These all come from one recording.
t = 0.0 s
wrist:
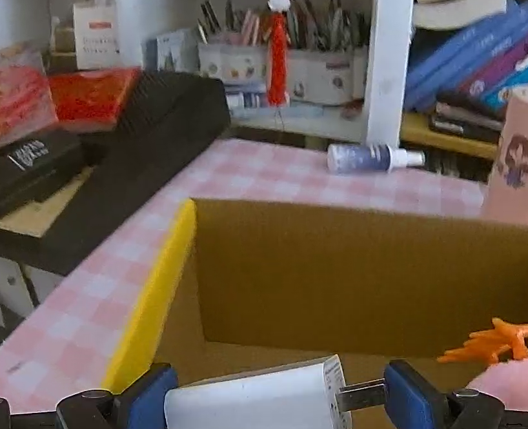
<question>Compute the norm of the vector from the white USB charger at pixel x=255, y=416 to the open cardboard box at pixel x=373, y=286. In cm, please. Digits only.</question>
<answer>19.3</answer>
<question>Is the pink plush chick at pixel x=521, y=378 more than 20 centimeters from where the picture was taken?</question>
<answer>No.</answer>
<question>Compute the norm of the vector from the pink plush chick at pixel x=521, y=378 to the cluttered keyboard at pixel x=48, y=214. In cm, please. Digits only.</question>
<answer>45.3</answer>
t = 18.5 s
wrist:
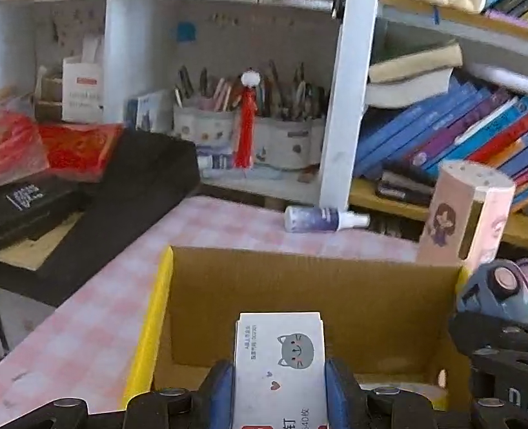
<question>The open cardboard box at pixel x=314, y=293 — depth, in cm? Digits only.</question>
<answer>37.0</answer>
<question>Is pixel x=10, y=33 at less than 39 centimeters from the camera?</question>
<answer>No.</answer>
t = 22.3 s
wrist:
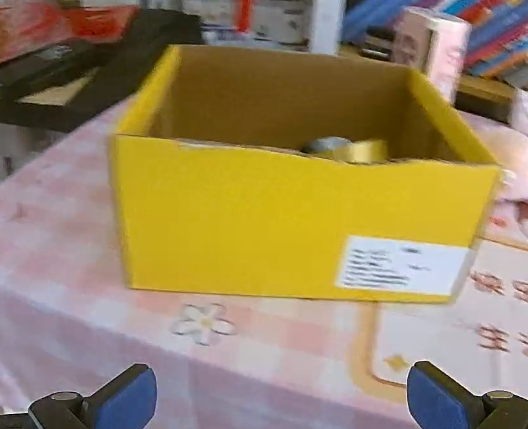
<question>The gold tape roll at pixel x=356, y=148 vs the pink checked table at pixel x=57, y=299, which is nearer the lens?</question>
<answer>pink checked table</answer>
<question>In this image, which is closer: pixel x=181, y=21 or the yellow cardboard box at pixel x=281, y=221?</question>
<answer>yellow cardboard box at pixel x=281, y=221</answer>
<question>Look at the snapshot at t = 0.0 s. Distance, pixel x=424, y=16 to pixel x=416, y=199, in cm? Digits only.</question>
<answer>22.8</answer>
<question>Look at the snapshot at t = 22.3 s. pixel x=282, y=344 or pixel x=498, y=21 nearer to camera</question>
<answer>pixel x=282, y=344</answer>
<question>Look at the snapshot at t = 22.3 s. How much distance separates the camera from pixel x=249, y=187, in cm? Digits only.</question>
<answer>28.2</answer>
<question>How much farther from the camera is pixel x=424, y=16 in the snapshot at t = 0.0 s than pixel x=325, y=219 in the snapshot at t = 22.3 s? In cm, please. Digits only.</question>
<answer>23.2</answer>
